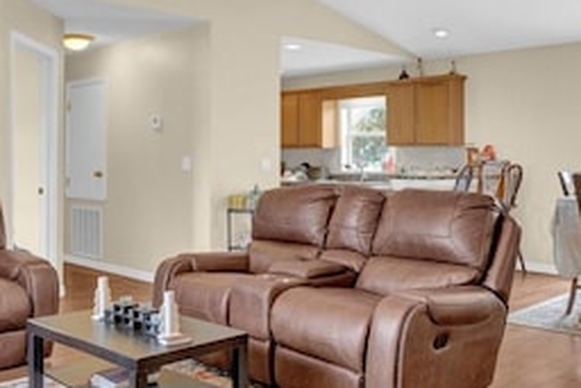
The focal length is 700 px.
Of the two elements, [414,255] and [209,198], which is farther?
[209,198]

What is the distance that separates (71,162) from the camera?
25.9ft

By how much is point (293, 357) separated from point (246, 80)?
3.50m

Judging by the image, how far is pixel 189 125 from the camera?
6.26 meters

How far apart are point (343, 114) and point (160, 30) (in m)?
3.35

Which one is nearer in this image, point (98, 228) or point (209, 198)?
point (209, 198)

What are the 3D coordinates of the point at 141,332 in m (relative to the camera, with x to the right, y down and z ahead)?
(-0.60, 0.56, 2.85)

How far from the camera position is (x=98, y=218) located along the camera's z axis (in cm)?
739

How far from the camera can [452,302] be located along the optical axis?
2.98 metres

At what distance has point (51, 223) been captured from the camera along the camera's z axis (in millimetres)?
5858

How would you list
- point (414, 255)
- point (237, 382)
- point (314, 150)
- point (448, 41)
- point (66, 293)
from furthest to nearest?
point (314, 150), point (448, 41), point (66, 293), point (414, 255), point (237, 382)

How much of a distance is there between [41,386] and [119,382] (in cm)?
50

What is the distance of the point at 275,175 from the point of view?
6576 millimetres

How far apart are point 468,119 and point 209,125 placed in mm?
3129

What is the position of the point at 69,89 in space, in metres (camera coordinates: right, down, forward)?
(-2.49, -1.18, 7.84)

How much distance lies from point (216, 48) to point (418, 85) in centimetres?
277

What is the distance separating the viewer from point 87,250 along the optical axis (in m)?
7.57

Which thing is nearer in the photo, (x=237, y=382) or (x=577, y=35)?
(x=237, y=382)

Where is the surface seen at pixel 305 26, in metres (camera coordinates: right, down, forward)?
(0.14, -1.62, 6.66)

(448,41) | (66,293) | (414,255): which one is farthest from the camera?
(448,41)

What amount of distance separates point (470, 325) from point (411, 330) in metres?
0.40

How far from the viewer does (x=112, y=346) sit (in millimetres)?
2638

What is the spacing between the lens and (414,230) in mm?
3631
